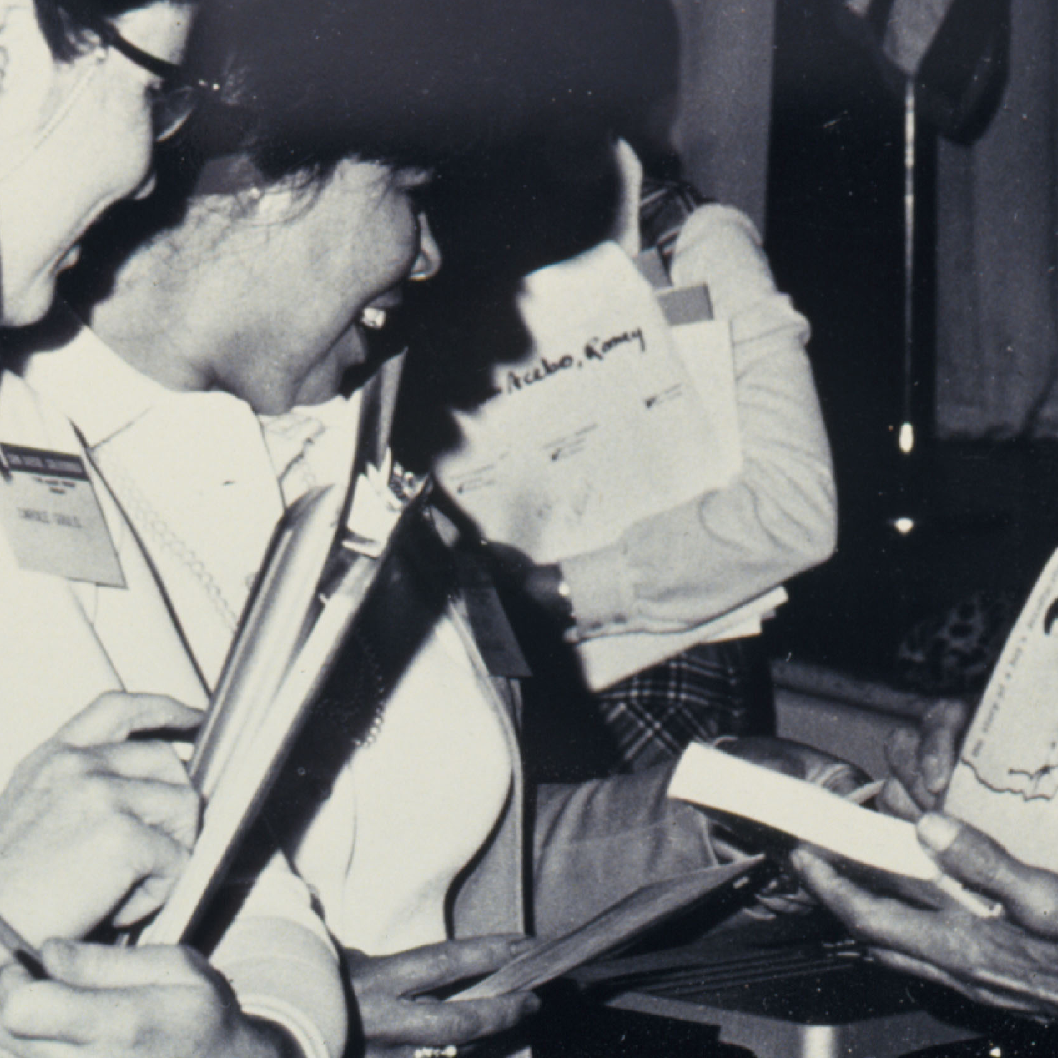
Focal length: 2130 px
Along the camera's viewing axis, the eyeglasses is 86.0 centimetres out.
